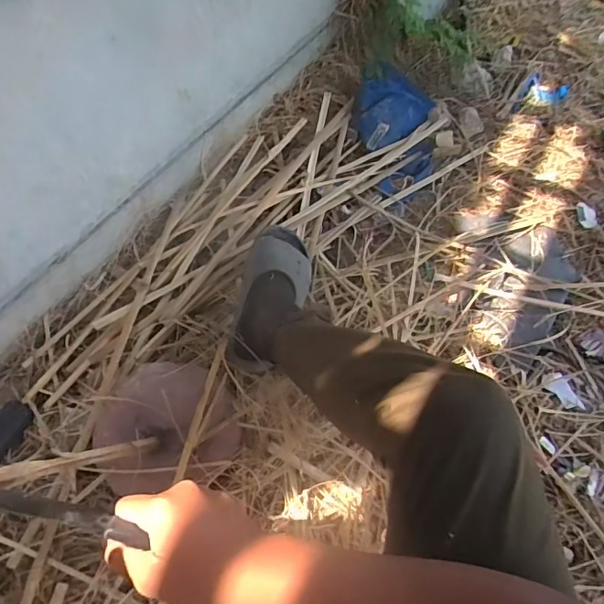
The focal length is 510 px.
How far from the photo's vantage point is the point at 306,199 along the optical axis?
107.8 centimetres

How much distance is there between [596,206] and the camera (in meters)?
1.054

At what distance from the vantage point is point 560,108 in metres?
1.259

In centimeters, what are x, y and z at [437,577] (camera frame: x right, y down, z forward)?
(9.6, 19.5, 36.0)

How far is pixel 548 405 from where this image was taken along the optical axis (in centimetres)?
81.3

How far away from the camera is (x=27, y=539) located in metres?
0.717

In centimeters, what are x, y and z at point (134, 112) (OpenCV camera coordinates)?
(-29.8, -33.7, 90.5)

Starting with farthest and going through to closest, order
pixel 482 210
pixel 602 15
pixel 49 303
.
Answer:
pixel 602 15
pixel 482 210
pixel 49 303

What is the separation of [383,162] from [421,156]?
9.7 centimetres

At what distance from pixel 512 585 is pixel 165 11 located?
36.28 inches

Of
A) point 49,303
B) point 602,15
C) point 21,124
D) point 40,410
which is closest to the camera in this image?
point 21,124

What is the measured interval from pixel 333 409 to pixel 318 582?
11.09 inches

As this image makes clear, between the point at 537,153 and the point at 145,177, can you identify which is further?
the point at 537,153

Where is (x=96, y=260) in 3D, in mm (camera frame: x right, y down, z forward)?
(-396, -80, 983)

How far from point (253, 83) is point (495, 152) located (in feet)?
1.916

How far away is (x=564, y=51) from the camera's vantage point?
1.387 meters

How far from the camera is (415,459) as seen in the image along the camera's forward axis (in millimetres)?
483

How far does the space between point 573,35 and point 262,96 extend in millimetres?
904

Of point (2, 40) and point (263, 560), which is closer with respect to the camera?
point (263, 560)

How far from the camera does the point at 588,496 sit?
2.418ft

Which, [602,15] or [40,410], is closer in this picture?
[40,410]

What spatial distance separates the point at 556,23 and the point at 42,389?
1.614 metres

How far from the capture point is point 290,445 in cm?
75.3
